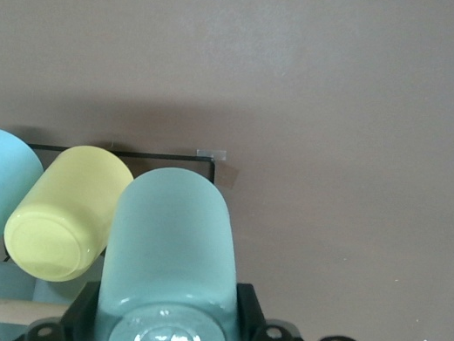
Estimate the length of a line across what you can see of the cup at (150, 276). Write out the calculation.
Real span ≈ 5.6 cm
Endpoints: (102, 276), (235, 276)
Apparent span = 235 - 102 = 133 px
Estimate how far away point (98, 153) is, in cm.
25.9
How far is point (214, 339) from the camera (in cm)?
12.6
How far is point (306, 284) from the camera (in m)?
0.396
